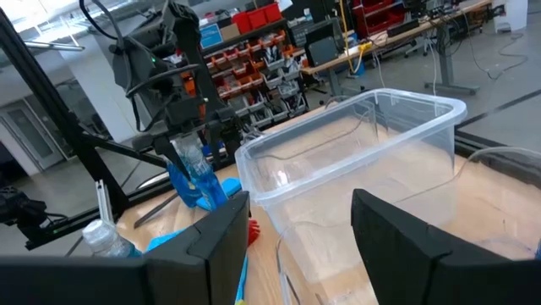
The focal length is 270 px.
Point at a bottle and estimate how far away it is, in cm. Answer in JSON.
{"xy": [187, 145], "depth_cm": 46.8}
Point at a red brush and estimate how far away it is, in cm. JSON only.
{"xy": [254, 231], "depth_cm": 44.7}
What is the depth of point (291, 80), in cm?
233.5
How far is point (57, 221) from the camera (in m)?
0.788
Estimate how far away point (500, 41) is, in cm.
347.4
